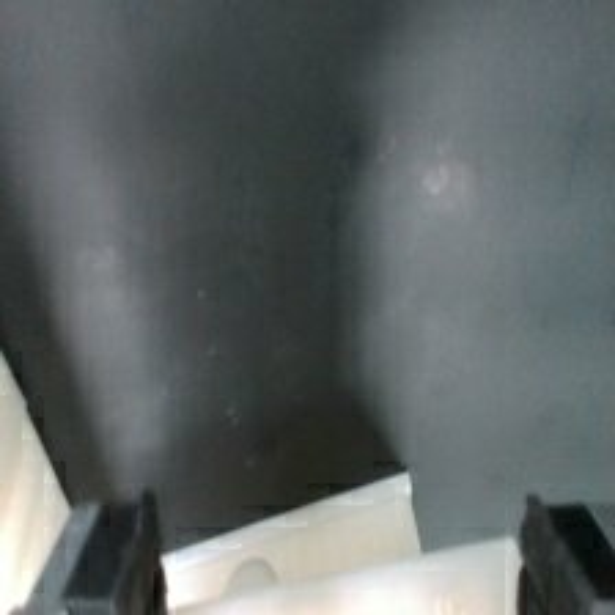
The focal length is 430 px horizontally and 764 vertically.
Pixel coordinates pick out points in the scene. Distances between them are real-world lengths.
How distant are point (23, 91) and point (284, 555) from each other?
11.2 cm

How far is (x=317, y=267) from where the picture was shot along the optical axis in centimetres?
12.3

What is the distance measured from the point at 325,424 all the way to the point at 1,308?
9.4cm

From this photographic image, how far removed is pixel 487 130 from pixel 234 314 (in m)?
0.07

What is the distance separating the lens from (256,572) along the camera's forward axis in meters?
0.16

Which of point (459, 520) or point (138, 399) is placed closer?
point (138, 399)

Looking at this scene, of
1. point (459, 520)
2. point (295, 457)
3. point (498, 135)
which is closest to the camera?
point (498, 135)

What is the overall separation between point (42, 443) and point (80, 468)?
1.2cm

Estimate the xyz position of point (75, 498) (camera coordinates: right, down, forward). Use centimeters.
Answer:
(-7.7, 3.6, 14.1)

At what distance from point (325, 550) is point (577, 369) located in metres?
0.10

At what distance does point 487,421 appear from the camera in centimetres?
15.8

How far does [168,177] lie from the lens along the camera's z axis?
0.351ft

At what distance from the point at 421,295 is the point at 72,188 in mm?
96

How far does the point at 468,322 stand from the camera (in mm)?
139

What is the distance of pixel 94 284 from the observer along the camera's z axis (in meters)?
0.12

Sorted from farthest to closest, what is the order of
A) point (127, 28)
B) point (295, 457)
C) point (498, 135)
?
1. point (295, 457)
2. point (498, 135)
3. point (127, 28)

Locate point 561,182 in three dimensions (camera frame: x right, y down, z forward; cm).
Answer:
(7.2, -1.9, 12.5)

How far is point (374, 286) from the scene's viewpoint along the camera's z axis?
12.8cm

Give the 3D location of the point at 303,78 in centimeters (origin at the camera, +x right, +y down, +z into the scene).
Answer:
(-0.2, -3.0, 10.3)

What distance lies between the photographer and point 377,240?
123 millimetres

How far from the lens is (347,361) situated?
0.450ft

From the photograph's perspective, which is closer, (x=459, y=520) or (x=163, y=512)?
(x=163, y=512)

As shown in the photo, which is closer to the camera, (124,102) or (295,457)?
(124,102)
